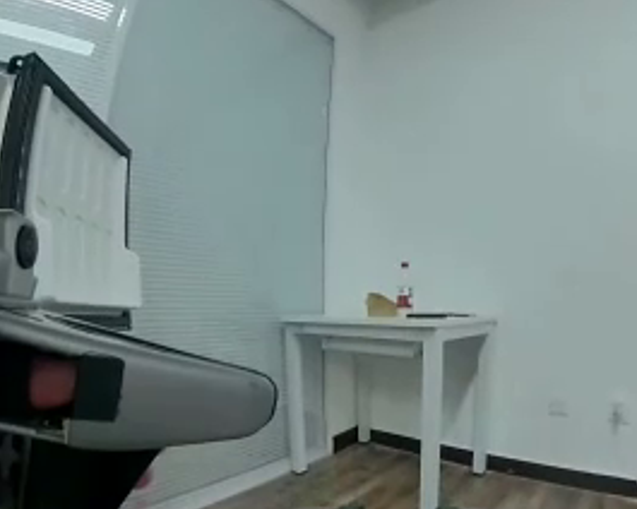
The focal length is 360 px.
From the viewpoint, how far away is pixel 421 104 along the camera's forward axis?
1872mm

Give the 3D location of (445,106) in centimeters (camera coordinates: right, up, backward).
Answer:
(61.4, 77.5, -176.6)

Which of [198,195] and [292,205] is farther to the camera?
[292,205]

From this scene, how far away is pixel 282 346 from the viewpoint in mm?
1667

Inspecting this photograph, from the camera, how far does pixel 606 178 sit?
118.4 centimetres

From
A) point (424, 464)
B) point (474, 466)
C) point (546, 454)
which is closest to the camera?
point (424, 464)

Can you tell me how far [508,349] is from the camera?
55.12 inches

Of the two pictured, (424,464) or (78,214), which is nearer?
(78,214)

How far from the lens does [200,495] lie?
1253 mm

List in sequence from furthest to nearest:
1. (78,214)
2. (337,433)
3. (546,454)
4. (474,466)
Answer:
(337,433), (474,466), (546,454), (78,214)

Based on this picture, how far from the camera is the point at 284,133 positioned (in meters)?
1.775

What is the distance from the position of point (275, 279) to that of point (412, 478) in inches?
43.66

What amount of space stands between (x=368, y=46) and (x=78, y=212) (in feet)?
6.795

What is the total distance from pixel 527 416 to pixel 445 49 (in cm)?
190.6

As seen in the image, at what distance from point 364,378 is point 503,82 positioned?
1.700 m

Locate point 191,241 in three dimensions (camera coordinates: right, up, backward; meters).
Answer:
(-0.486, 0.058, -1.420)

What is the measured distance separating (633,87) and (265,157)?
1.605 meters

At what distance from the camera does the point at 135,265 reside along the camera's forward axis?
2.736 ft

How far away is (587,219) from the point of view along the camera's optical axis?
1226 mm

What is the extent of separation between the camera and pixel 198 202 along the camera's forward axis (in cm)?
145.6

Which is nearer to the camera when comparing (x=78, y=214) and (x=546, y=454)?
(x=78, y=214)

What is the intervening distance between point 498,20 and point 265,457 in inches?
94.96

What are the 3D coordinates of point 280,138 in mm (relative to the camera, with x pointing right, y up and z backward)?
(-188, 548, -1756)
